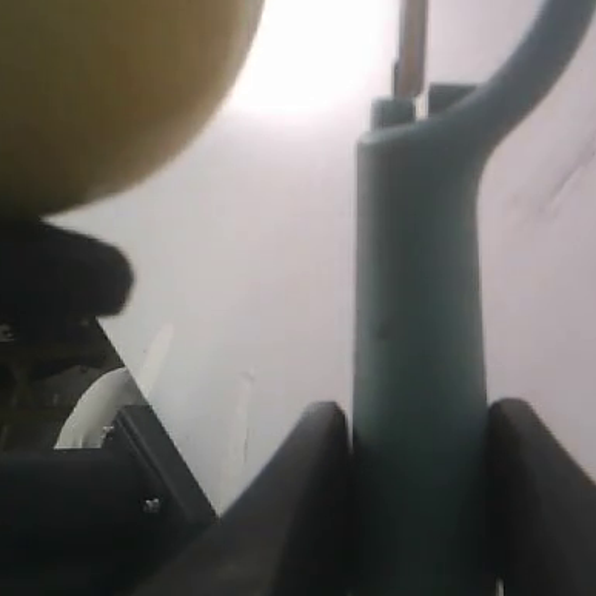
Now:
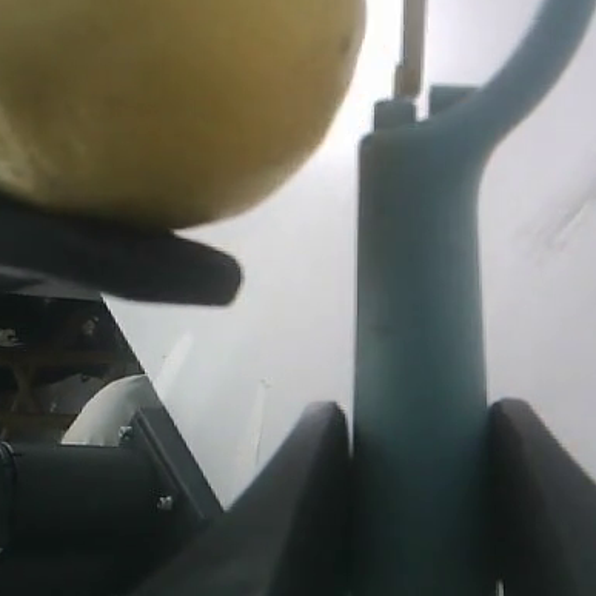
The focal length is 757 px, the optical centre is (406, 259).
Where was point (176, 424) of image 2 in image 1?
[161, 421]
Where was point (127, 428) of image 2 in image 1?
[109, 428]
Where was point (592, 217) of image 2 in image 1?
[585, 181]
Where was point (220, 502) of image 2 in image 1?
[211, 502]
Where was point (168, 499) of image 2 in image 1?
[155, 502]
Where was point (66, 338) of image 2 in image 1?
[62, 330]
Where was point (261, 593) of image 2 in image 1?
on the gripper
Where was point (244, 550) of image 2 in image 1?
on the gripper
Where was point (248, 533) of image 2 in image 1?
on the gripper
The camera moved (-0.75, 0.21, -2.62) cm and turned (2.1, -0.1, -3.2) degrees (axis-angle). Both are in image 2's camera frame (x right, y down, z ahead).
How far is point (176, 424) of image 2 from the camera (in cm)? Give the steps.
In image 1: (161, 421)
Lens distortion: small
Corrected for the turn = (161, 421) rotated by (-2.1, 0.1, 3.2) degrees = (151, 436)
Disparity in x = 151 − 176 = -25 px
Pixels from centre = 151 − 406 = -255 px
Depth = (focal length × move right − pixels from centre × move ahead) ÷ disparity = (757 × (-0.75) − (-255) × (-2.62)) ÷ (-25) = (-567.75 − 668.1) ÷ (-25) = -1235.85 ÷ (-25) = 49.4 cm
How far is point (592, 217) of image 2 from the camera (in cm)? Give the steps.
In image 1: (585, 181)
Lens distortion: small
Corrected for the turn = (585, 181) rotated by (-2.1, 0.1, 3.2) degrees = (589, 219)
Disparity in x = 589 − 592 = -3 px, too small to triangulate
Depth ≈ 31.0 cm
